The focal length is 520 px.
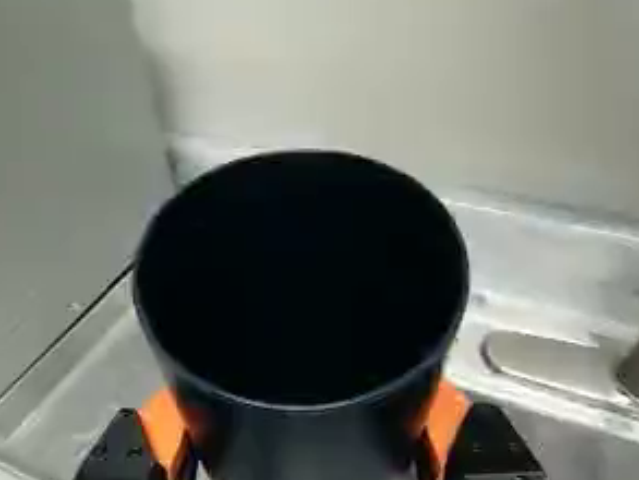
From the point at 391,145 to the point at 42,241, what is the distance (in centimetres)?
32.0

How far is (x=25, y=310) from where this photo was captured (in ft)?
1.328

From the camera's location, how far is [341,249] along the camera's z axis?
15.2 centimetres

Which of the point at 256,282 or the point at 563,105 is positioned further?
the point at 563,105

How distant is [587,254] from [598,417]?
5.63 inches

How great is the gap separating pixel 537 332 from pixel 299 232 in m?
0.405

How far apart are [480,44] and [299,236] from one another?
34.9cm

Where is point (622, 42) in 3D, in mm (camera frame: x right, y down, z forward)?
(218, -141, 399)

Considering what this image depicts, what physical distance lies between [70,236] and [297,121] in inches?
9.54

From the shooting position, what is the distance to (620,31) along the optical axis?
39.6 centimetres

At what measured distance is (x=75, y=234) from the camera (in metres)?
0.441

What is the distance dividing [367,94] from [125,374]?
1.101 feet

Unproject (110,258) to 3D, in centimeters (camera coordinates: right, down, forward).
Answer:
(-20.0, 1.8, 48.9)

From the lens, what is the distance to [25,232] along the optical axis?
0.390m

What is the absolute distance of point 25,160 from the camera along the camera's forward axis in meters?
0.380

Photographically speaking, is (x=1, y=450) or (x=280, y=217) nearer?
(x=280, y=217)

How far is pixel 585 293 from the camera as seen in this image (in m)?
0.490

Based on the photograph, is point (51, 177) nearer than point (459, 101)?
Yes

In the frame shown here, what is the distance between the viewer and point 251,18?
495 mm

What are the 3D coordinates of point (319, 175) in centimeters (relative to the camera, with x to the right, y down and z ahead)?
(0.0, -1.7, 13.9)

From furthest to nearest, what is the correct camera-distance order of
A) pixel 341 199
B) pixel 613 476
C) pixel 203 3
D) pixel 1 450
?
pixel 203 3
pixel 613 476
pixel 1 450
pixel 341 199

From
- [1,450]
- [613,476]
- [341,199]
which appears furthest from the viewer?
[613,476]

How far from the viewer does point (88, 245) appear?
0.457 m
